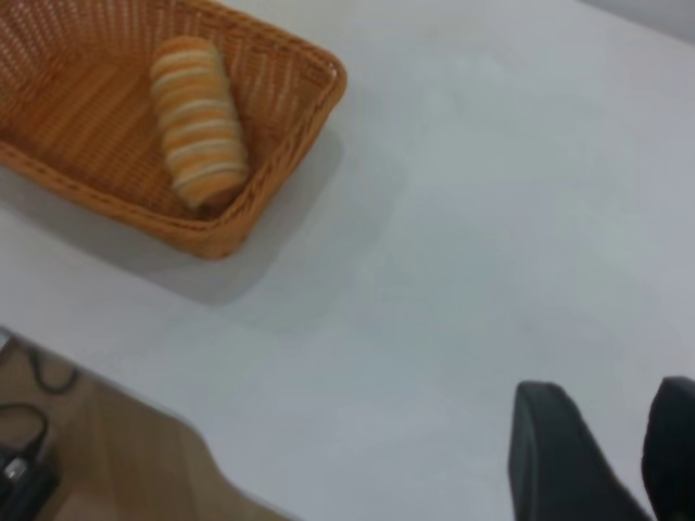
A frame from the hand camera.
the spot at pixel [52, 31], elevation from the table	0.037 meters
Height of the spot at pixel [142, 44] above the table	0.031 meters
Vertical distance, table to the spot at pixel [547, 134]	0.000 meters
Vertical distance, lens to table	0.465 meters
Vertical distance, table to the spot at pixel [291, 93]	0.052 meters
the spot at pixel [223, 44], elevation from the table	0.063 meters
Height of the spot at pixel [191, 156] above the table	0.052 meters
